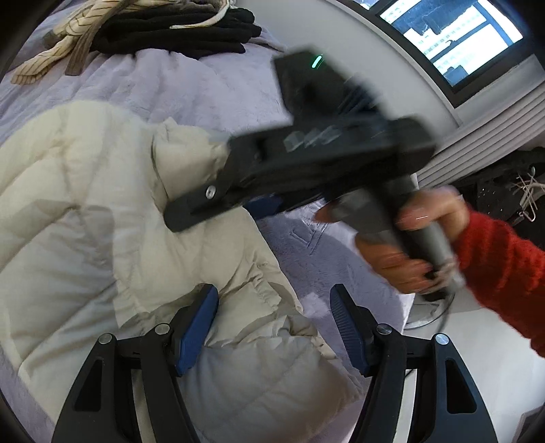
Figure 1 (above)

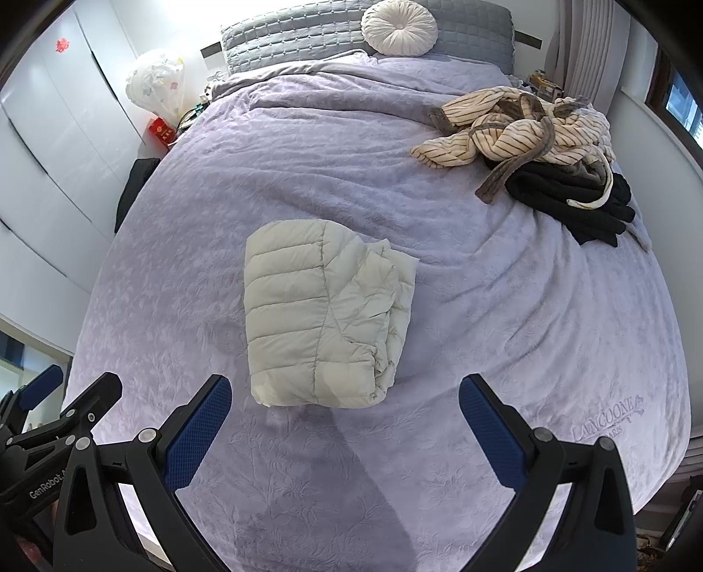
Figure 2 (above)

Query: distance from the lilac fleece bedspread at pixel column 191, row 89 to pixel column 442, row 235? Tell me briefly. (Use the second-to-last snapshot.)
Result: Approximately 13.5 in.
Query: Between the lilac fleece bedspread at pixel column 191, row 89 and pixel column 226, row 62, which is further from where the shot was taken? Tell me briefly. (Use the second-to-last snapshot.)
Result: pixel column 226, row 62
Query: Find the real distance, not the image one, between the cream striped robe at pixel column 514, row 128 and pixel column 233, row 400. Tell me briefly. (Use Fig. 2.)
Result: 28.0 in
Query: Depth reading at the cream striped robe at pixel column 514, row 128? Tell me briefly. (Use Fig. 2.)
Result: 15.1 in.
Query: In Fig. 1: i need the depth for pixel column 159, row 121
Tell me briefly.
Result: The depth is 7.4 in.
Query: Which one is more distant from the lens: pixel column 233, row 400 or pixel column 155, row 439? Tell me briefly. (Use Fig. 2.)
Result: pixel column 233, row 400
